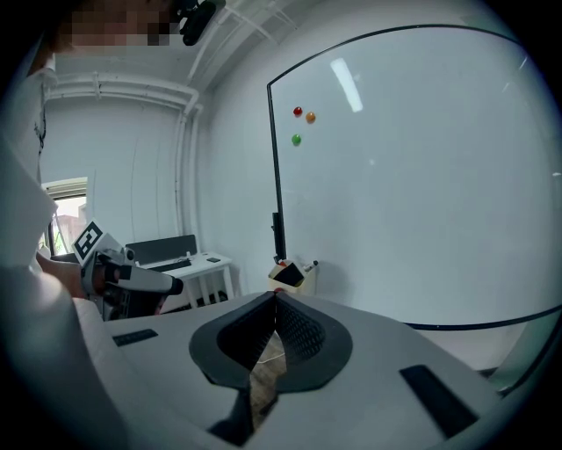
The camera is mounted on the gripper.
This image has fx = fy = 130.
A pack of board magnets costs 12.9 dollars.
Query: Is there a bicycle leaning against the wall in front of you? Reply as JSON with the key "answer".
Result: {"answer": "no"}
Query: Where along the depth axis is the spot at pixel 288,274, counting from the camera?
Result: approximately 1.1 ft
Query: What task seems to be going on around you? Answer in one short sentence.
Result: Someone seems to be using hand-held grippers near a whiteboard, but the exact task isn't clear.
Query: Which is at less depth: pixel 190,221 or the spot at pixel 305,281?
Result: the spot at pixel 305,281
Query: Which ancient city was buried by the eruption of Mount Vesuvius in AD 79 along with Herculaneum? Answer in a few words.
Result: Pompeii
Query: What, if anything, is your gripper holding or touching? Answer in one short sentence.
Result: I can't clearly see anything held in the gripper.
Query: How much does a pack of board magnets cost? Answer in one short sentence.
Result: A pack of board magnets costs 12.9 dollars.
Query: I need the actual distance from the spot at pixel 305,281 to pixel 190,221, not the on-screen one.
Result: approximately 5.5 ft
